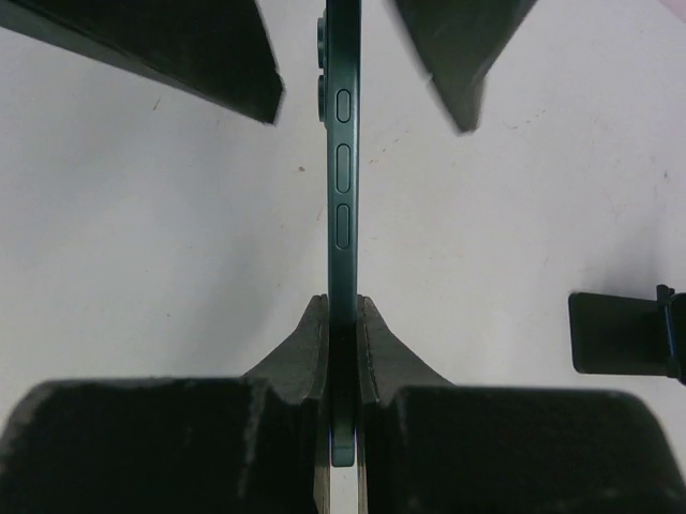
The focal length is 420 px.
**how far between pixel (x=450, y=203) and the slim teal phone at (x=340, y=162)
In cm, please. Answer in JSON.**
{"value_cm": 25.8}

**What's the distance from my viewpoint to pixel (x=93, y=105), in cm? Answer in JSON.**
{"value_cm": 26.5}

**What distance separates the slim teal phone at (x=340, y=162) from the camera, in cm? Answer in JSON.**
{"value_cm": 10.3}

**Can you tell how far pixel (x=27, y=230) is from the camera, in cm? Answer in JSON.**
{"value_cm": 23.9}

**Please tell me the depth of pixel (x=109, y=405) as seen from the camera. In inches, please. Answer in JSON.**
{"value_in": 1.3}

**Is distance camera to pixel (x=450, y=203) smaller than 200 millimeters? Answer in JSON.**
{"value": false}

